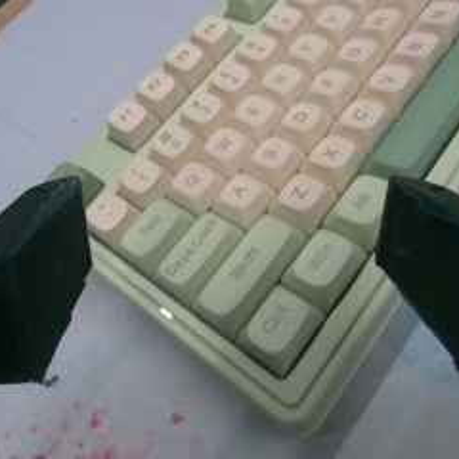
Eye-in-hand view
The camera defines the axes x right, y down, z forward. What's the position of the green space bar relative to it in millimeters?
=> (64, -25, 135)
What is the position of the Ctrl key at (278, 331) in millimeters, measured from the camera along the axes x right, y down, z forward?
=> (19, 29, 118)
